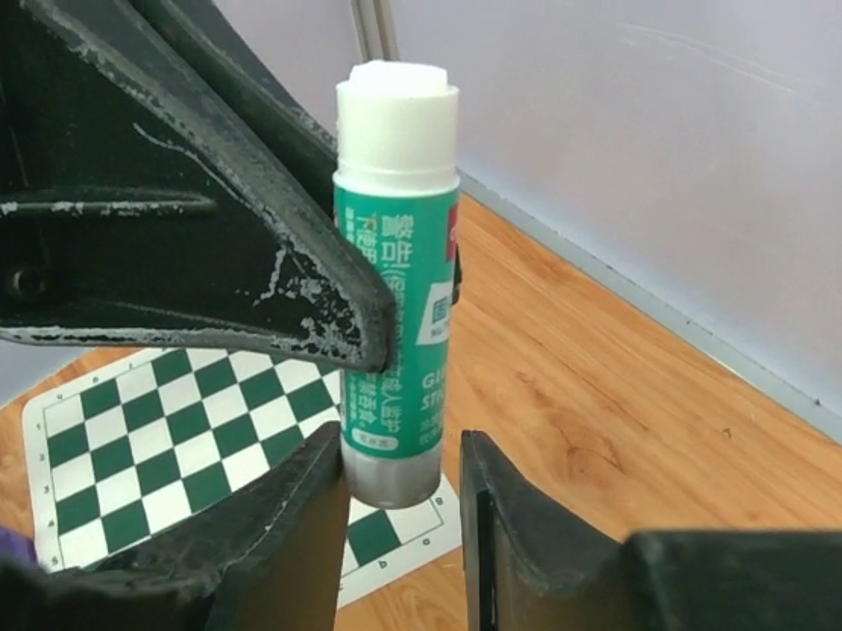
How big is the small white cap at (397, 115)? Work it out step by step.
Real size ≈ 1.9 cm
Edges: (397, 62), (397, 193)
Size in pixels = 193 - 62 = 131 px
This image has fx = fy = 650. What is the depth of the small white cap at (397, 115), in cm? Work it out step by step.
Depth = focal length · real size / size in pixels = 650 · 1.9 / 131 = 9.4 cm
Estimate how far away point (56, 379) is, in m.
0.660
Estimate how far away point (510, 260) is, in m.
0.678
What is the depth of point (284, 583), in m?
0.088
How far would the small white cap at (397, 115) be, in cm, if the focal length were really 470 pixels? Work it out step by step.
Depth = focal length · real size / size in pixels = 470 · 1.9 / 131 = 6.8 cm
